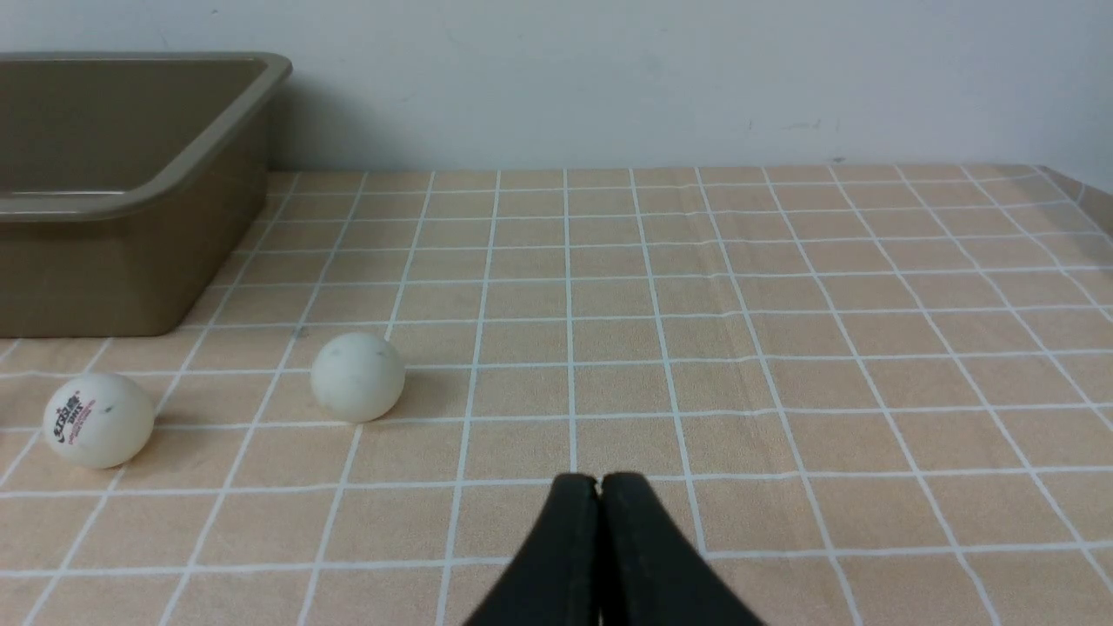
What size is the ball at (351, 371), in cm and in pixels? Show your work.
Actual size ≈ 3.9 cm
Edges: (322, 347), (393, 405)
Size in pixels = sqrt((393 - 322)^2 + (405 - 347)^2) = 92 px
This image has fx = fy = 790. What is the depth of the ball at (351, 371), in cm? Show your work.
Depth = focal length * actual size / size in pixels = 790 * 3.9 / 92 = 33.5 cm
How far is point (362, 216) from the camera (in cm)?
52.4
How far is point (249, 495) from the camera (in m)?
0.324
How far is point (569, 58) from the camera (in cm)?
54.0
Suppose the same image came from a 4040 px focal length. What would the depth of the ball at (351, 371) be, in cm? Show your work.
Depth = focal length * actual size / size in pixels = 4040 * 3.9 / 92 = 171.3 cm
